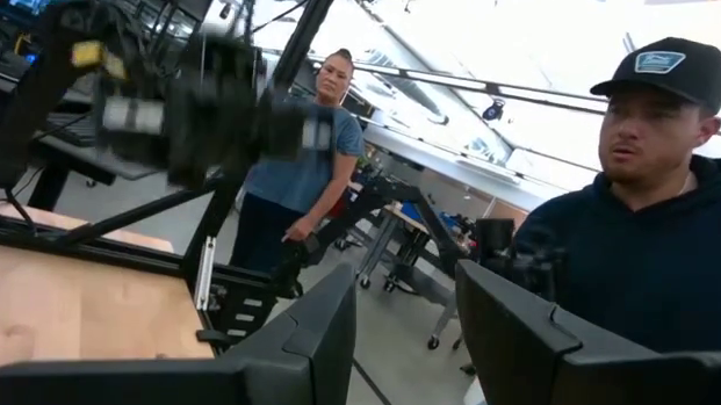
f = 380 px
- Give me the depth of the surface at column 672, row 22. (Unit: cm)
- Approx. 243.9 cm.
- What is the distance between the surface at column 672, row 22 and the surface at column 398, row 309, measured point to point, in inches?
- Approx. 127.0 in.
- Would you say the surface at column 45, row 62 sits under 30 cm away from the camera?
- No.
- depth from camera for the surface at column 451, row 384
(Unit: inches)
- Approx. 113.2 in.
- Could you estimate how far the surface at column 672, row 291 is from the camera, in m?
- Approx. 0.511 m.
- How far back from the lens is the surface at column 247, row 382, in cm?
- Approx. 3.7 cm.
